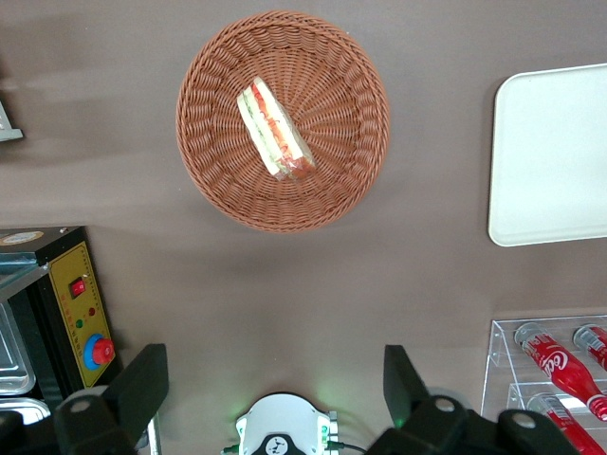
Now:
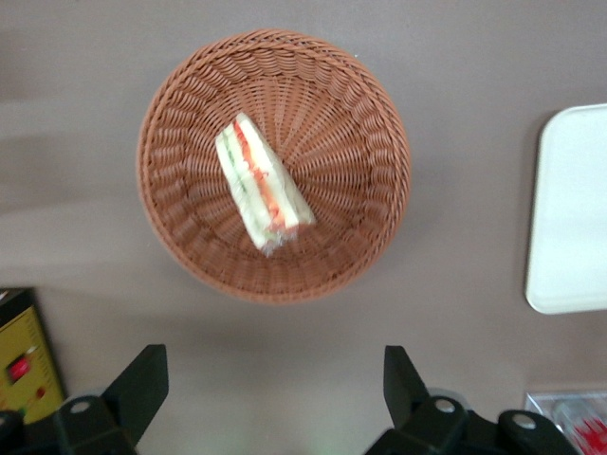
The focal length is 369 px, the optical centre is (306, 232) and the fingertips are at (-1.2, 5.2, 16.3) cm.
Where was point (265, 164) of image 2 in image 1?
[276, 114]
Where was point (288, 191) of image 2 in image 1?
[295, 135]
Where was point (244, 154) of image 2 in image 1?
[260, 108]
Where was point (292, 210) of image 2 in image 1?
[298, 148]
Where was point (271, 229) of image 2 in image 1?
[282, 160]
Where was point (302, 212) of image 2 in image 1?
[305, 152]
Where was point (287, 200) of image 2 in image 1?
[294, 141]
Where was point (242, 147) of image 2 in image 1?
[258, 103]
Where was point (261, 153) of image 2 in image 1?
[273, 106]
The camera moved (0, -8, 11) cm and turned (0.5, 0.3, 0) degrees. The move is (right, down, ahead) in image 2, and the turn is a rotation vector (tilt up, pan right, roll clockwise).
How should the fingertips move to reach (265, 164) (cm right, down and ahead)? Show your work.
Match in image 1: (276, 114)
Lens distortion: small
Corrected for the turn = (276, 114) rotated by (-0.5, -0.3, 0) degrees = (274, 117)
Parallax in y = 117 - 164 = -47 px
Pixels from centre = 117 - 232 = -115 px
Depth = (focal length * move down - pixels from centre * move ahead) / parallax = (369 * (-8) - (-115) * 11) / (-47) = (-2952 - (-1265)) / (-47) = -1687 / (-47) = 35.9 cm
Right of the camera = (x - centre x) * depth / focal length = (265 - 306) * 35.9 / 369 = -4.0 cm
Down from the camera = (y - centre y) * depth / focal length = (164 - 232) * 35.9 / 369 = -6.6 cm
Offset = (right, down, depth) - fingertips = (-4.0, -6.6, 35.9) - (-1.2, 5.2, 16.3) = (-2.8, -11.8, 19.6) cm
Would closing now pinch that exact spot? no
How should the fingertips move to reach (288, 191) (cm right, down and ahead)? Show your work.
Match in image 1: (295, 135)
Lens distortion: small
Corrected for the turn = (295, 135) rotated by (-0.5, -0.3, 0) degrees = (293, 138)
Parallax in y = 138 - 191 = -53 px
Pixels from centre = 138 - 232 = -94 px
Depth = (focal length * move down - pixels from centre * move ahead) / parallax = (369 * (-8) - (-94) * 11) / (-53) = (-2952 - (-1034)) / (-53) = -1918 / (-53) = 36.2 cm
Right of the camera = (x - centre x) * depth / focal length = (288 - 306) * 36.2 / 369 = -1.8 cm
Down from the camera = (y - centre y) * depth / focal length = (191 - 232) * 36.2 / 369 = -4.0 cm
Offset = (right, down, depth) - fingertips = (-1.8, -4.0, 36.2) - (-1.2, 5.2, 16.3) = (-0.6, -9.2, 19.9) cm
Would closing now pinch that exact spot? no
